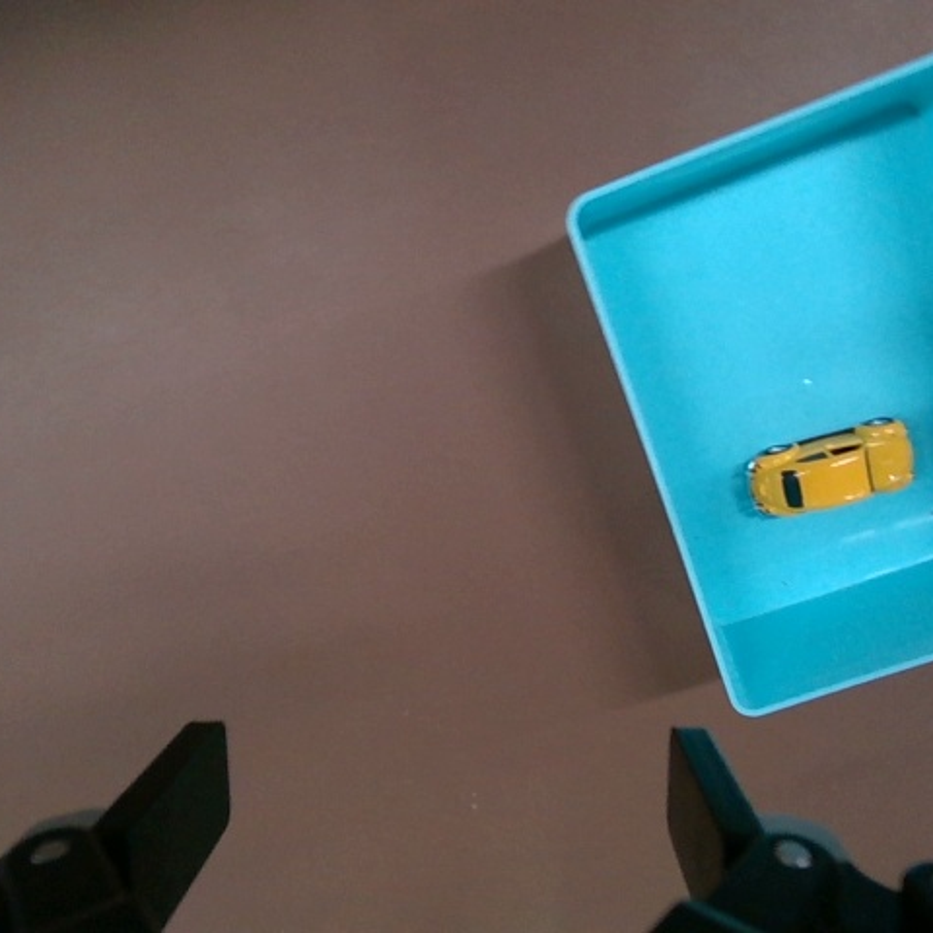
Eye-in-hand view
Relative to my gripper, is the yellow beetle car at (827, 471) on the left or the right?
Right, that's it.

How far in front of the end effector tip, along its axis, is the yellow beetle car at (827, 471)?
Approx. 12.5 in.

